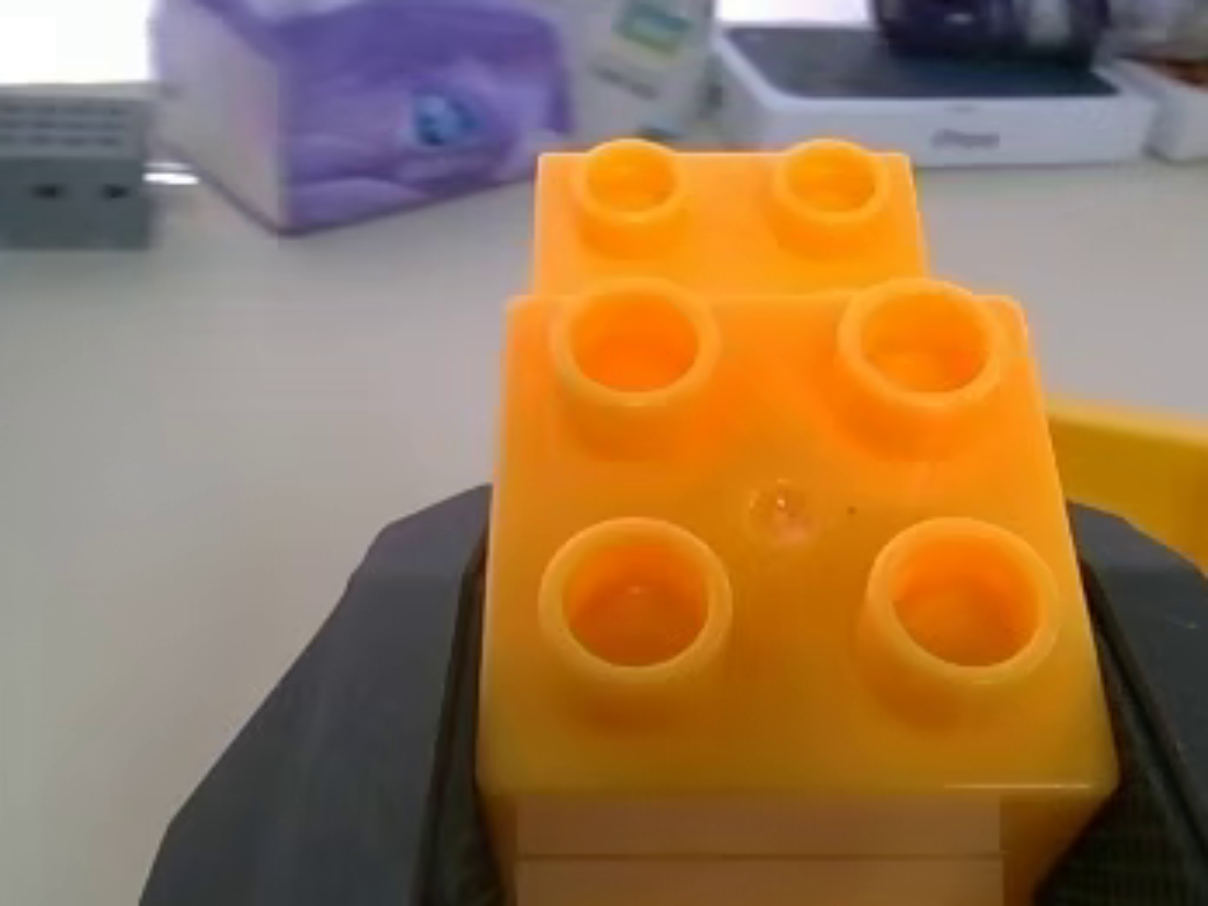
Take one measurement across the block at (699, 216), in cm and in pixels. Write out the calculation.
True span ~ 2.8 cm
Edges: (536, 216), (918, 216)
Apparent span = 918 - 536 = 382 px
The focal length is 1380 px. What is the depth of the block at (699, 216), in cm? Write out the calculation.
Depth = focal length * true span / apparent span = 1380 * 2.8 / 382 = 10.1 cm
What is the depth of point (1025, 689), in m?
0.071
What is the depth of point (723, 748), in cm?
7.0
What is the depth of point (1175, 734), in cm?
6.7
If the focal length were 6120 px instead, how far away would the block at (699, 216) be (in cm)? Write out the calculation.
Depth = focal length * true span / apparent span = 6120 * 2.8 / 382 = 44.9 cm
